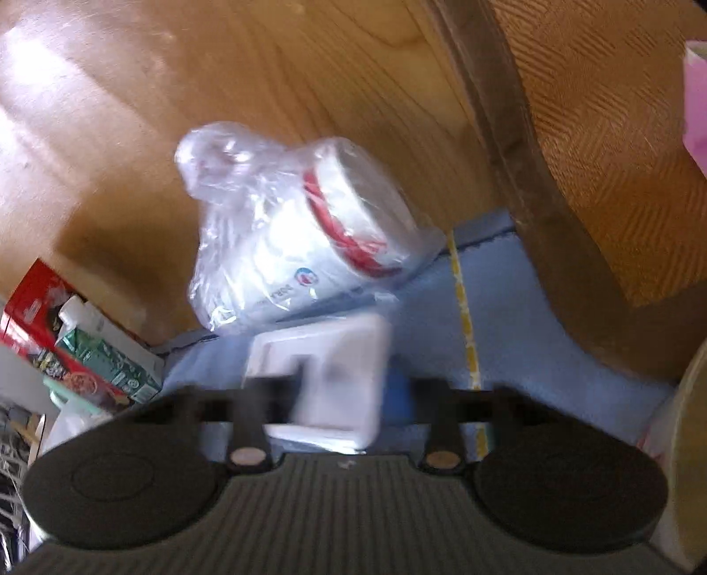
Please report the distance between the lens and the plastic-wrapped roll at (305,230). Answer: Roughly 16.8 centimeters.
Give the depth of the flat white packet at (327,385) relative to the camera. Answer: Roughly 14.0 centimeters.
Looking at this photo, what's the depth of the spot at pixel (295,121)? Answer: Roughly 21.8 centimeters.
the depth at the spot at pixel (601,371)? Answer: Roughly 10.4 centimeters.
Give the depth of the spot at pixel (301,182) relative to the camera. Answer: Roughly 16.4 centimeters.
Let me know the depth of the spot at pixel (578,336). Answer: Roughly 11.9 centimeters.
